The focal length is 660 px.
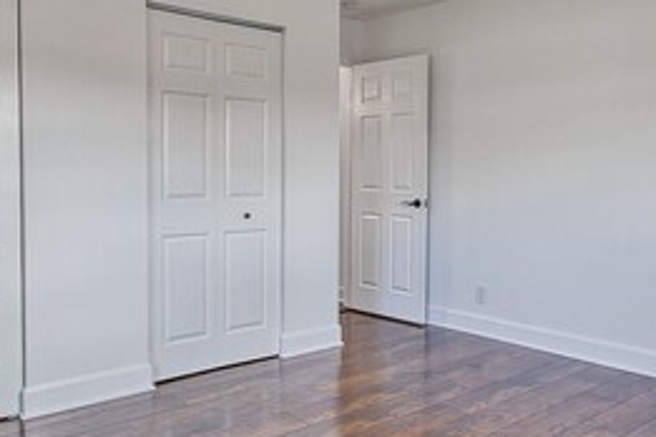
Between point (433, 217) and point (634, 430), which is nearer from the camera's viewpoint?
point (634, 430)

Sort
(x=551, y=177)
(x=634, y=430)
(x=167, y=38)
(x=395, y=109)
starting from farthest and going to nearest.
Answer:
(x=395, y=109) → (x=551, y=177) → (x=167, y=38) → (x=634, y=430)

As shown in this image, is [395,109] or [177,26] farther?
[395,109]

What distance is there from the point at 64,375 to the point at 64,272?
52cm

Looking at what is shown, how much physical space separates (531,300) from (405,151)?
57.6 inches

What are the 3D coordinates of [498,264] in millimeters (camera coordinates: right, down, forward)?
(1221, 323, 4748)

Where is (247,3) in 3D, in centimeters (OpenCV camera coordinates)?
(-49, -131, 396)

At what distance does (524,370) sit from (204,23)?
282 centimetres

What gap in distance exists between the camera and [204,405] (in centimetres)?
346

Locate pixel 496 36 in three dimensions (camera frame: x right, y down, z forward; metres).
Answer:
(1.20, -1.31, 4.69)

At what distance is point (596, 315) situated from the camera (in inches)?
167

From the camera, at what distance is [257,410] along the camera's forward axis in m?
3.40

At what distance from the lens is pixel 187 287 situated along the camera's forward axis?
3.92 m

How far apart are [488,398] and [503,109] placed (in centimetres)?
209

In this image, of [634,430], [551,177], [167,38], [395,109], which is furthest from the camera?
[395,109]

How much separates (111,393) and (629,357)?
3.02 meters

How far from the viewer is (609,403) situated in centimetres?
351

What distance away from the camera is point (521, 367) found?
4106mm

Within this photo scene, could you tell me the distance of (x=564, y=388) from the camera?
3.75m

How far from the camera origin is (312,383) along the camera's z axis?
3829mm

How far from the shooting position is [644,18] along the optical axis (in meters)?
3.92

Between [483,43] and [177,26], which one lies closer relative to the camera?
[177,26]

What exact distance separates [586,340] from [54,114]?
343 cm
